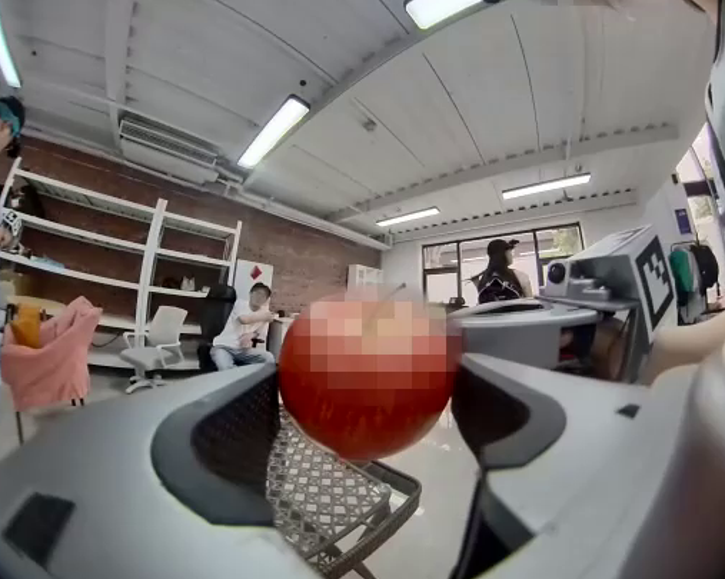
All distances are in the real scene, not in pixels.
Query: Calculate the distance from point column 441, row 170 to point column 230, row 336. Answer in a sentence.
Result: The 3D distance between point column 441, row 170 and point column 230, row 336 comes to 287 cm.
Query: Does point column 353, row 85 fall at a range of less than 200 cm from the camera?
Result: Yes
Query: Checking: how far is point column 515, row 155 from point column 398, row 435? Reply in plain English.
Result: Straight-line distance, point column 515, row 155 to point column 398, row 435: 284 cm.
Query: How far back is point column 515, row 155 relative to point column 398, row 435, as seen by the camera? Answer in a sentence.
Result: Depth-wise, point column 515, row 155 exceeds point column 398, row 435 by 172 cm.
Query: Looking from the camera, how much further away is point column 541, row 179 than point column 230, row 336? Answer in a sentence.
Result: Point column 541, row 179 is farther from the camera than point column 230, row 336 by 48 cm.
